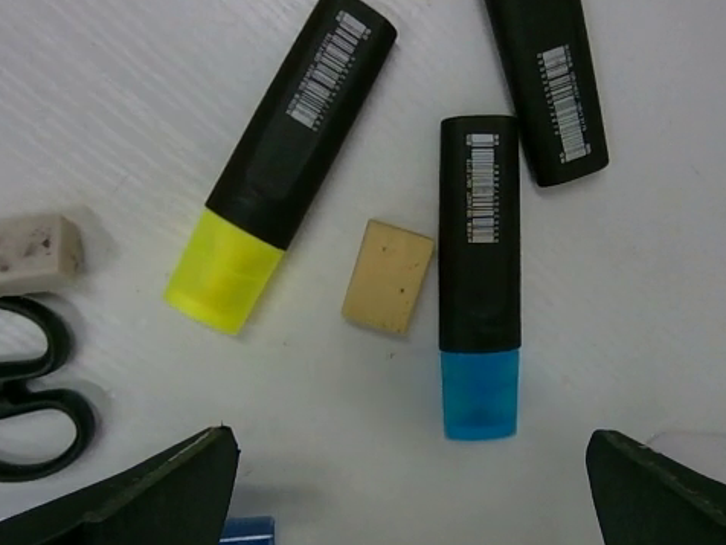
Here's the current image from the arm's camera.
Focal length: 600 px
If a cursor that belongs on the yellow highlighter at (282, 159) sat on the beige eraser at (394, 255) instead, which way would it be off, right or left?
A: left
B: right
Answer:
B
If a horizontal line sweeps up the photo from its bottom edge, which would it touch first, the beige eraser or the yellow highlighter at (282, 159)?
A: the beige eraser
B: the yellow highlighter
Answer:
A
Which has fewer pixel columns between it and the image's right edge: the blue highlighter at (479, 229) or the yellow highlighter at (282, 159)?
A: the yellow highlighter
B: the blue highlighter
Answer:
B
